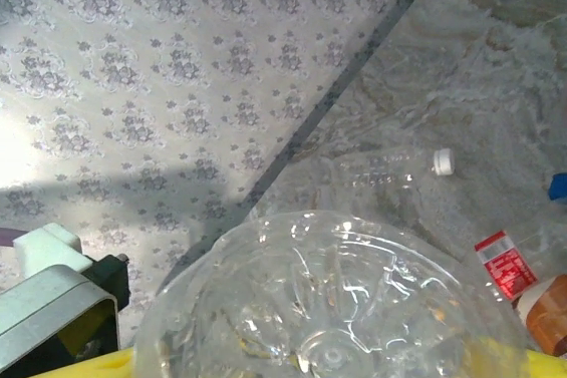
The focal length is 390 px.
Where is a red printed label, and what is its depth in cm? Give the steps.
Pixel: (498, 253)
Edges: (490, 274), (520, 255)
Apparent span = sqrt((520 - 490)^2 + (274 - 255)^2) = 36 px
Real span: about 3.1 cm
Depth = focal length * real span / apparent span = 390 * 3.1 / 36 = 33.6 cm
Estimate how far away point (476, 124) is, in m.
0.494
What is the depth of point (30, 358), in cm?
11.5
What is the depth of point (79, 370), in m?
0.076
